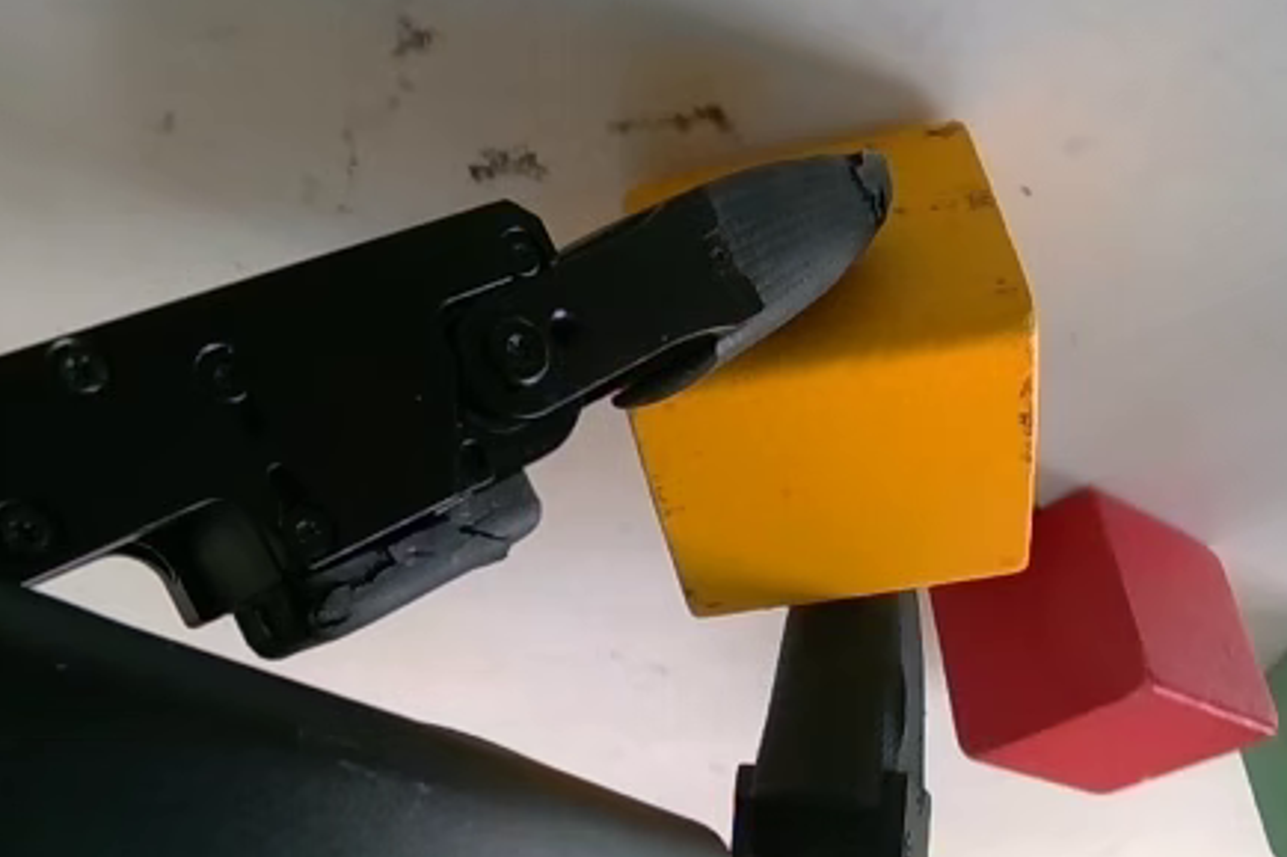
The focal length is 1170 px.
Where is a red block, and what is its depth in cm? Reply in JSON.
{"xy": [1098, 665], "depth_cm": 22.4}
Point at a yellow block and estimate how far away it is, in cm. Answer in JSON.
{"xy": [834, 425], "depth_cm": 13.6}
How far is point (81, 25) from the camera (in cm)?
14.9
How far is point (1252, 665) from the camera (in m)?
0.249
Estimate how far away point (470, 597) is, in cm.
27.2
